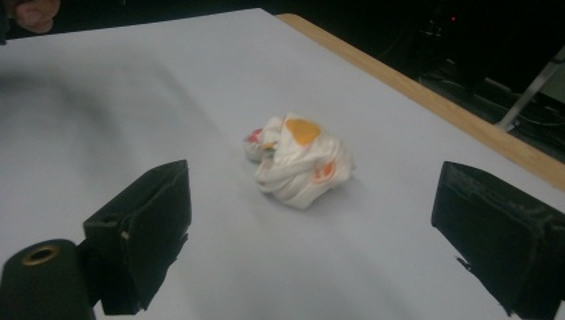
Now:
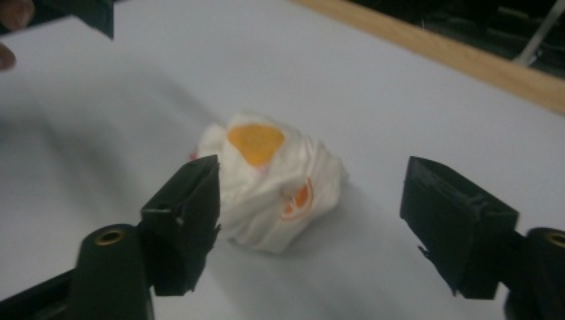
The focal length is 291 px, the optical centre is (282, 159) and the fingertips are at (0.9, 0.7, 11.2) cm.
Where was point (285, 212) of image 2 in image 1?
[315, 177]
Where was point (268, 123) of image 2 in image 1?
[310, 121]
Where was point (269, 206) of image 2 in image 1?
[306, 171]
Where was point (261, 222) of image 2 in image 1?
[299, 181]
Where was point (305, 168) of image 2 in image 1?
[332, 152]
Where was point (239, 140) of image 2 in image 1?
[292, 127]
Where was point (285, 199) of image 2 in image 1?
[315, 170]
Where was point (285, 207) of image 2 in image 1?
[316, 174]
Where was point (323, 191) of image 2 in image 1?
[340, 169]
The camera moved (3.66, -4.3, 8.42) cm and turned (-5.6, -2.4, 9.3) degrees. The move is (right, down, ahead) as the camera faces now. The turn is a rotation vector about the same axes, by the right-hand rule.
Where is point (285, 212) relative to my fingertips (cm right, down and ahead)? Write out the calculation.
In image 1: (315, 177)
Lens distortion: small
Without the rotation = (315, 177) rotated by (5.6, 2.4, -9.3) degrees = (328, 142)
Parallax in y = 142 - 212 = -70 px
Pixels from centre = 142 - 159 = -17 px
Depth = (focal length * move down - pixels from centre * move ahead) / parallax = (291 * (-4.3) - (-17) * 8.42) / (-70) = (-1251.3 - (-143.14)) / (-70) = -1108.16 / (-70) = 15.8 cm
Right of the camera = (x - centre x) * depth / focal length = (285 - 282) * 15.8 / 291 = 0.2 cm
Down from the camera = (y - centre y) * depth / focal length = (212 - 159) * 15.8 / 291 = 2.9 cm
Offset = (right, down, depth) - fingertips = (0.2, 2.9, 15.8) - (0.9, 0.7, 11.2) = (-0.7, 2.2, 4.6) cm
Between the fingers? no
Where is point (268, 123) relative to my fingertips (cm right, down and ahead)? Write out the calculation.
In image 1: (310, 121)
Lens distortion: small
Without the rotation = (310, 121) rotated by (5.6, 2.4, -9.3) degrees = (314, 86)
Parallax in x = 314 - 268 = 46 px
Pixels from centre = 314 - 282 = 32 px
Depth = (focal length * move right - pixels from centre * move ahead) / parallax = (291 * 3.66 - 32 * 8.42) / 46 = (1065.06 - 269.44) / 46 = 795.62 / 46 = 17.3 cm
Right of the camera = (x - centre x) * depth / focal length = (268 - 282) * 17.3 / 291 = -0.8 cm
Down from the camera = (y - centre y) * depth / focal length = (123 - 159) * 17.3 / 291 = -2.1 cm
Offset = (right, down, depth) - fingertips = (-0.8, -2.1, 17.3) - (0.9, 0.7, 11.2) = (-1.7, -2.8, 6.1) cm
Between the fingers? no
